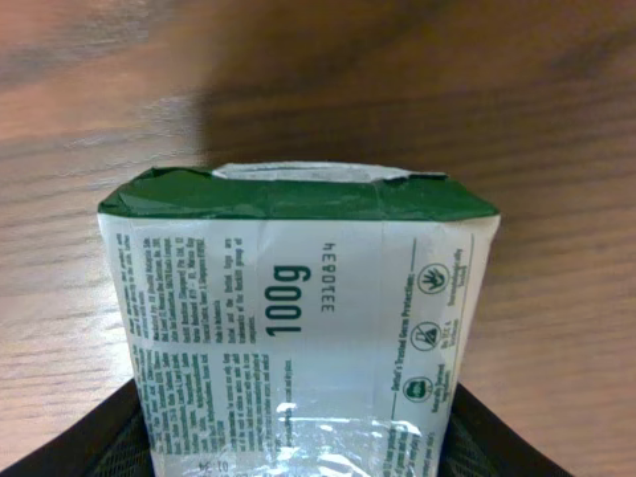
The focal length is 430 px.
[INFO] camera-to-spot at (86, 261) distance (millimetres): 98
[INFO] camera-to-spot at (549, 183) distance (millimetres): 93
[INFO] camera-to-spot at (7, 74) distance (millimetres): 82
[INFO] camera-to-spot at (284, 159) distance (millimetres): 90
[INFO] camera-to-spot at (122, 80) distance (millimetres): 83
